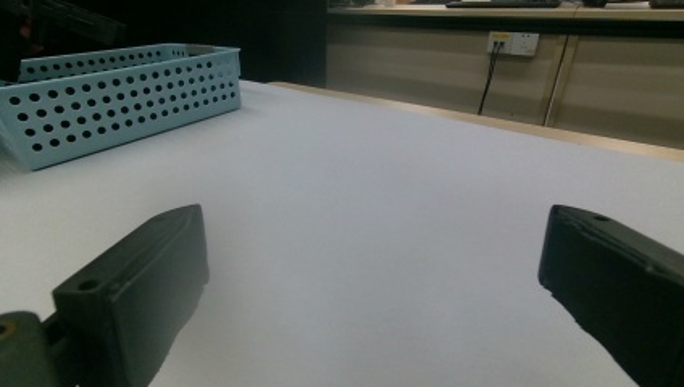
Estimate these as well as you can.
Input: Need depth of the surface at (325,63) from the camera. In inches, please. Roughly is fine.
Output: Somewhere near 57 in.
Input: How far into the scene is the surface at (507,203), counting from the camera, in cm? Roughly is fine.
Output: Roughly 28 cm from the viewpoint.
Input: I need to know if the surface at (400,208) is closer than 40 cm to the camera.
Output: Yes
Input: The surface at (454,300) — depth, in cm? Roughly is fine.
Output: The depth is 20 cm.
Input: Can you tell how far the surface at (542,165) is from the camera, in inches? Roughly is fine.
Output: The surface at (542,165) sits about 13 in away.
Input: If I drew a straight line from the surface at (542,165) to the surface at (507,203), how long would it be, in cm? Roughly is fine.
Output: Close to 9 cm.
